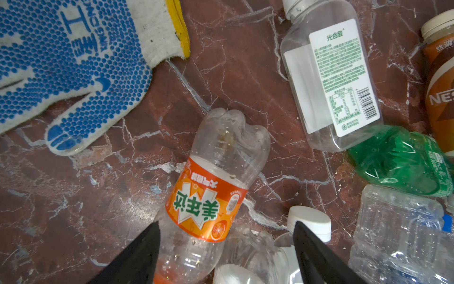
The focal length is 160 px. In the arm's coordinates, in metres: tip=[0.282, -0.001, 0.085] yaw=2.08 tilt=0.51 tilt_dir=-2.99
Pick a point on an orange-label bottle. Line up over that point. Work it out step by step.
Orange-label bottle: at (205, 200)
Where the gripper would land: (216, 211)
Gap right in the picture ≈ -0.009 m
Gap up in the picture ≈ 0.008 m
Picture right, in the arm's axes = (cos(yaw), sin(yaw)) = (cos(2.08), sin(2.08)) = (-0.487, 0.873)
Picture up, in the arm's axes = (-sin(yaw), cos(yaw)) = (-0.873, -0.487)
Move = gap right × picture right + gap up × picture up = -0.009 × (-0.487, 0.873) + 0.008 × (-0.873, -0.487) = (-0.003, -0.012) m
Goal = tip + move = (0.282, -0.001) + (-0.003, -0.012) = (0.279, -0.013) m
Length of the move = √((-0.003)² + (-0.012)²) = 0.012 m
Lined up already (within 0.02 m)? 0.012 < 0.02, so yes
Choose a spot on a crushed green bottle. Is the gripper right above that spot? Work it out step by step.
Crushed green bottle: at (401, 160)
Where the gripper would land: (216, 211)
Gap right in the picture ≈ 0.178 m
Gap up in the picture ≈ 0.034 m
Picture right, in the arm's axes = (cos(yaw), sin(yaw)) = (cos(2.08), sin(2.08)) = (-0.487, 0.873)
Picture up, in the arm's axes = (-sin(yaw), cos(yaw)) = (-0.873, -0.487)
Move = gap right × picture right + gap up × picture up = 0.178 × (-0.487, 0.873) + 0.034 × (-0.873, -0.487) = (-0.116, 0.139) m
Goal = tip + move = (0.282, -0.001) + (-0.116, 0.139) = (0.166, 0.138) m
Length of the move = √((-0.116)² + 0.139²) = 0.181 m
Lined up (within 0.02 m)? 0.181 ≥ 0.02, so no
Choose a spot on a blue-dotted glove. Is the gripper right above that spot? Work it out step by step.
Blue-dotted glove: at (79, 47)
Where the gripper would land: (216, 211)
Gap right in the picture ≈ -0.116 m
Gap up in the picture ≈ 0.129 m
Picture right, in the arm's axes = (cos(yaw), sin(yaw)) = (cos(2.08), sin(2.08)) = (-0.487, 0.873)
Picture up, in the arm's axes = (-sin(yaw), cos(yaw)) = (-0.873, -0.487)
Move = gap right × picture right + gap up × picture up = -0.116 × (-0.487, 0.873) + 0.129 × (-0.873, -0.487) = (-0.056, -0.164) m
Goal = tip + move = (0.282, -0.001) + (-0.056, -0.164) = (0.226, -0.165) m
Length of the move = √((-0.056)² + (-0.164)²) = 0.173 m
Lined up (within 0.02 m)? 0.173 ≥ 0.02, so no
